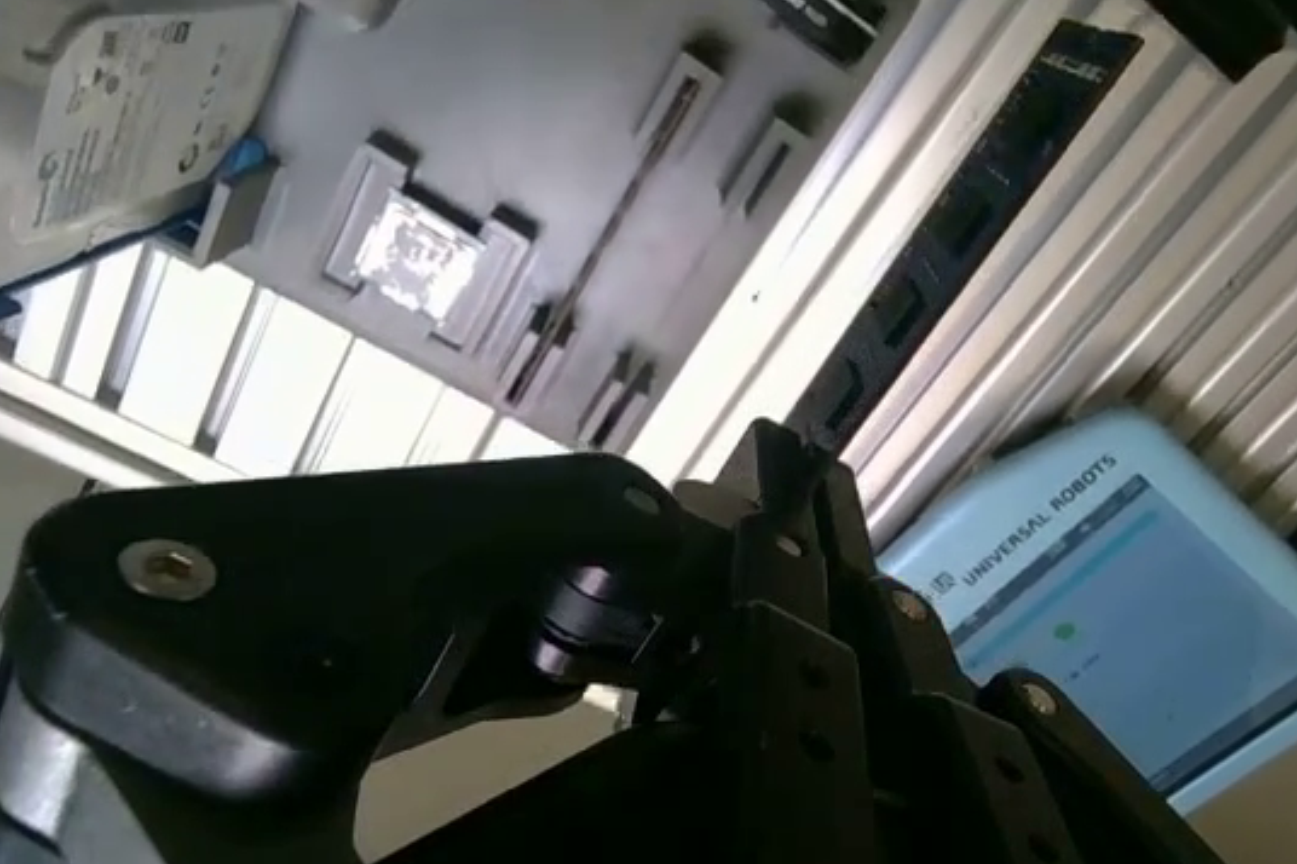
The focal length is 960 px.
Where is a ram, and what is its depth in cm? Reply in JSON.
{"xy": [988, 192], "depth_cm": 13.7}
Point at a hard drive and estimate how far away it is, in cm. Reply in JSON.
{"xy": [129, 71], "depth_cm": 23.9}
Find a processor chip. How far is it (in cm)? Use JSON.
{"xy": [422, 250], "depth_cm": 34.3}
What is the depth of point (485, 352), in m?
0.373
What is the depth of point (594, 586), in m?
0.104
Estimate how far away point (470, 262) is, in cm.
34.7
